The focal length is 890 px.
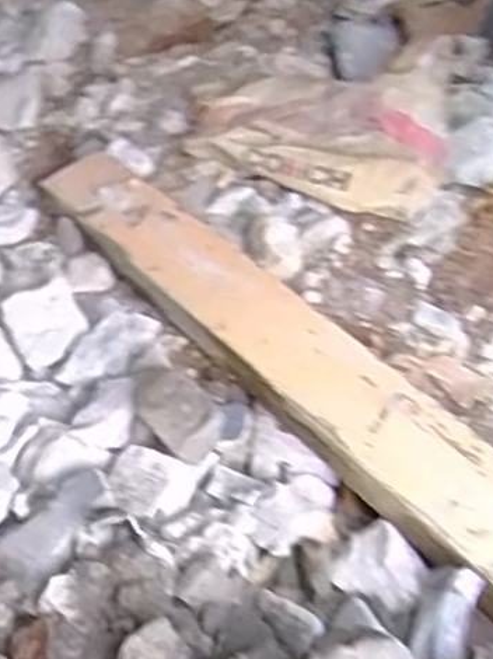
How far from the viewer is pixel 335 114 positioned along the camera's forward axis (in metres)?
1.414

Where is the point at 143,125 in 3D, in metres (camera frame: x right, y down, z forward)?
(-0.174, -0.346, 1.528)

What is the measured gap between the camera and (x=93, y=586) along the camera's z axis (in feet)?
2.761

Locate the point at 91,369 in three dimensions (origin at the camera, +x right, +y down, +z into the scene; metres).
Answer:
(-0.185, 0.048, 1.078)

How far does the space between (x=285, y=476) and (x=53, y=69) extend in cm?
103.9

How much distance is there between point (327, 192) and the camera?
131.3 centimetres

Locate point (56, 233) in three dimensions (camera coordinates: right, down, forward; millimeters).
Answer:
(-274, -139, 1311)

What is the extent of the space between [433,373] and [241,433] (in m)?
0.275

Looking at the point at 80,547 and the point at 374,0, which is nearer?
the point at 80,547

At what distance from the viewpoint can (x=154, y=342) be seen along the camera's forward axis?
3.766ft

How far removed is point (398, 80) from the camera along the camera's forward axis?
1.418 meters

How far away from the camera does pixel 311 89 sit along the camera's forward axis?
1495mm

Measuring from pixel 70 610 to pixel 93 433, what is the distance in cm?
23.1

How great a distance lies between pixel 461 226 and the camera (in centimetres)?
128.0

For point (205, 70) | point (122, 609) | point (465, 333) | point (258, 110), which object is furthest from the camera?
point (205, 70)

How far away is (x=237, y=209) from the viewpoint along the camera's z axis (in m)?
1.325

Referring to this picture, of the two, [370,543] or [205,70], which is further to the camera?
[205,70]

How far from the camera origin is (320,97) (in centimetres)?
146.3

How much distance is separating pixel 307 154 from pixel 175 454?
566mm

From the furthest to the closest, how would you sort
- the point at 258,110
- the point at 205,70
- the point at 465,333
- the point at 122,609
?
the point at 205,70
the point at 258,110
the point at 465,333
the point at 122,609

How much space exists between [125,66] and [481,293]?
2.770 feet

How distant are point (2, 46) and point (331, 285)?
0.905 metres

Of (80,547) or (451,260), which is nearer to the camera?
(80,547)
